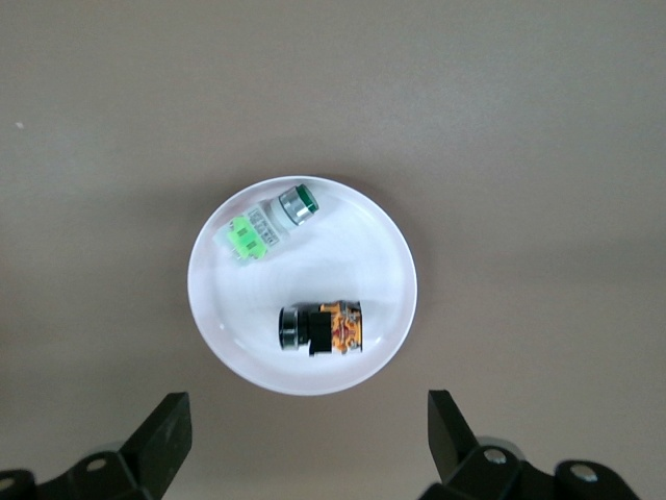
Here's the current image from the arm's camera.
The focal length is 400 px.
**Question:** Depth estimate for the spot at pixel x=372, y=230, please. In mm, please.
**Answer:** 324

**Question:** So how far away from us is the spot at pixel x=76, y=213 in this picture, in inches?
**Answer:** 13.2

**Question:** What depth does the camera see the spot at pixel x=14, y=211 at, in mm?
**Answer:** 337

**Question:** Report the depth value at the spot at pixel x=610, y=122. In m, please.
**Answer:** 0.298

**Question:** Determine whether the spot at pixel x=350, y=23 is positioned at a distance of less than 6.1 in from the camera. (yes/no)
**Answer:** No.

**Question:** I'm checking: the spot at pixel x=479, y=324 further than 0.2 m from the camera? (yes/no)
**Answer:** Yes.

